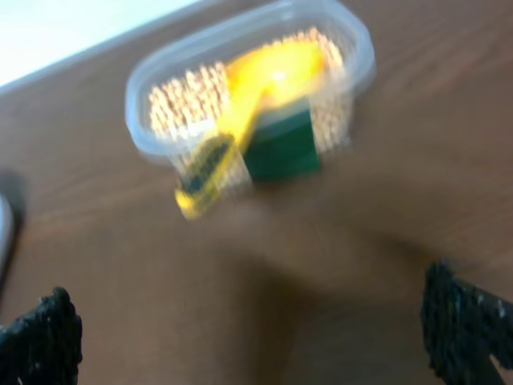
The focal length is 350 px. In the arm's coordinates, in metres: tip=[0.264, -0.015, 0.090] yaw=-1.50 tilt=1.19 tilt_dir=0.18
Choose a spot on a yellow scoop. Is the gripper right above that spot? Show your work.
Yellow scoop: at (273, 74)
Spot straight below the gripper: below the image
Error right in the image ≈ 0.016 m
Error up in the image ≈ 0.163 m
Image right, in the arm's axes = (cos(yaw), sin(yaw)) = (cos(-1.50), sin(-1.50)) = (0.071, -0.997)
Image up, in the arm's axes = (-sin(yaw), cos(yaw)) = (0.997, 0.071)
Move = error right × image right + error up × image up = 0.016 × (0.071, -0.997) + 0.163 × (0.997, 0.071) = (0.164, -0.004) m
New position = tip + move = (0.264, -0.015) + (0.164, -0.004) = (0.428, -0.019) m
Distance to move = √(0.164² + (-0.004)²) = 0.164 m
Lined up (within 0.02 m)? 0.164 ≥ 0.02, so no
